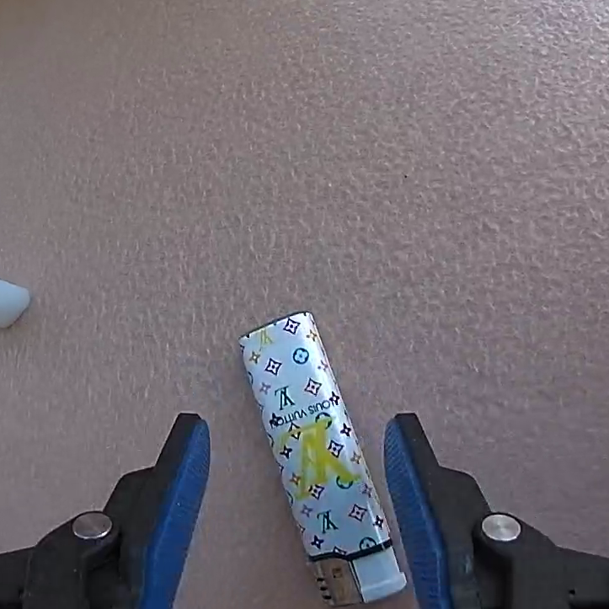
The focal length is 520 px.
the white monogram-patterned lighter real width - 0.023 m.
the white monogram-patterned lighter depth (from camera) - 0.133 m.
